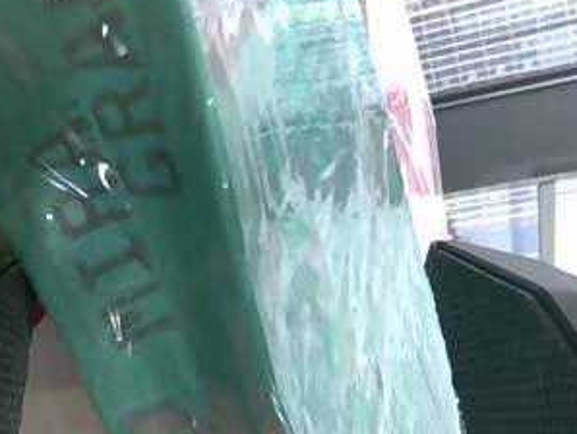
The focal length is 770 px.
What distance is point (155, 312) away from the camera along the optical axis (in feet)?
0.269

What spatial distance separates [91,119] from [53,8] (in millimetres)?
11

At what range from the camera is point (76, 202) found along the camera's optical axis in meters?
0.076

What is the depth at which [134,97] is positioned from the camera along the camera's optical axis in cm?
7.1

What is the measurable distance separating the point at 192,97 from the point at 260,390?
0.113 feet

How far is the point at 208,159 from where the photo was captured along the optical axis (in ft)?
0.244

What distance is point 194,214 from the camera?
0.077 metres

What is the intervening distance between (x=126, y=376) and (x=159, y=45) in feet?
0.127

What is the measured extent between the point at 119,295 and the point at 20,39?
0.029 metres

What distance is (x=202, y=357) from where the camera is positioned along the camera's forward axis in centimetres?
8.5

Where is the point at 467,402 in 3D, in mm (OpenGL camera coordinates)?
(22, -23, -98)

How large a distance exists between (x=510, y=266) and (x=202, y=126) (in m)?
0.041

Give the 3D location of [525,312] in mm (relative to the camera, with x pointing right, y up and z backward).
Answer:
(24, -10, -84)

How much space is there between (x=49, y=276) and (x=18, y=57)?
0.024 meters

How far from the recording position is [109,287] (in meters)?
0.081

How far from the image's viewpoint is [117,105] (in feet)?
0.235

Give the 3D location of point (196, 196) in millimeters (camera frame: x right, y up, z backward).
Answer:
(-9, 2, -76)

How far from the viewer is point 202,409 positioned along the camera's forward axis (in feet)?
0.290
